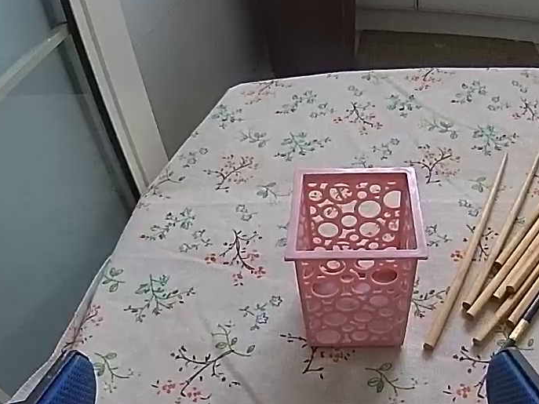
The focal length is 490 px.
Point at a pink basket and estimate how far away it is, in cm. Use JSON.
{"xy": [352, 288], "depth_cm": 28.2}
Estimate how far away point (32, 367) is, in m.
0.344
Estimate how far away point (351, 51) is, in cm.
109.2
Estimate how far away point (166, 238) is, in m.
0.425
